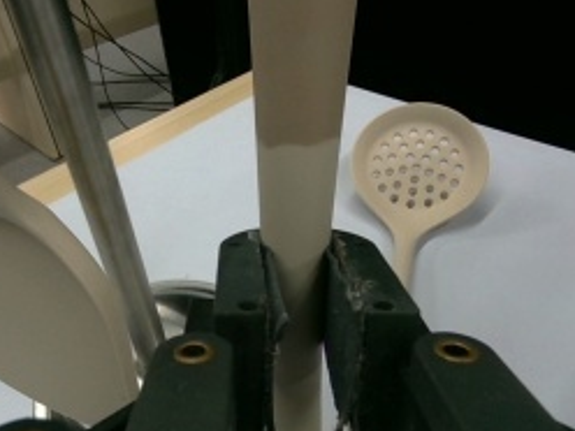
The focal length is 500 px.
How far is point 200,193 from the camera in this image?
430mm

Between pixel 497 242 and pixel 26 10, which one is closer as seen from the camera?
pixel 26 10

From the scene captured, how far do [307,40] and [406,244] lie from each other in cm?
29.4

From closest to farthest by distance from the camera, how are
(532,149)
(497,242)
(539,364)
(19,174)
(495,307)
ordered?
(539,364)
(495,307)
(497,242)
(532,149)
(19,174)

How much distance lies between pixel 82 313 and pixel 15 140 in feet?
6.034

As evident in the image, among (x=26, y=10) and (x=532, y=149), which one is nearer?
(x=26, y=10)

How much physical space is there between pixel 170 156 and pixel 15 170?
4.369ft

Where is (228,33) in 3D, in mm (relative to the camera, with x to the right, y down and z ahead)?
(-163, -494, 1375)

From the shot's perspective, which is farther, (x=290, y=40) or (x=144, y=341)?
(x=144, y=341)

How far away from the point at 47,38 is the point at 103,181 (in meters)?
0.057

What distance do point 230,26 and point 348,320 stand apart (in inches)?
54.81

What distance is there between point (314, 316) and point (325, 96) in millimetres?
43

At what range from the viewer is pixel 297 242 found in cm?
8.9

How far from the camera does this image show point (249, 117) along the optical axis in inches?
21.02

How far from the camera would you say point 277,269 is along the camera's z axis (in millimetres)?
92

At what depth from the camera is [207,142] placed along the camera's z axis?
497mm

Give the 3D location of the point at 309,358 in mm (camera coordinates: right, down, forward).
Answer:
(4, 28, 100)

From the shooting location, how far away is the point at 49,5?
153 mm

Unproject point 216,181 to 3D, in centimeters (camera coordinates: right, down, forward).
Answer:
(-6.3, -3.0, 44.4)

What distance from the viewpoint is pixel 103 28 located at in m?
1.524

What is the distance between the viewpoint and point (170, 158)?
47.5 cm

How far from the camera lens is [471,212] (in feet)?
1.304

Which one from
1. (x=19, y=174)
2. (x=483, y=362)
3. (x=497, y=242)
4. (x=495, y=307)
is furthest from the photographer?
(x=19, y=174)
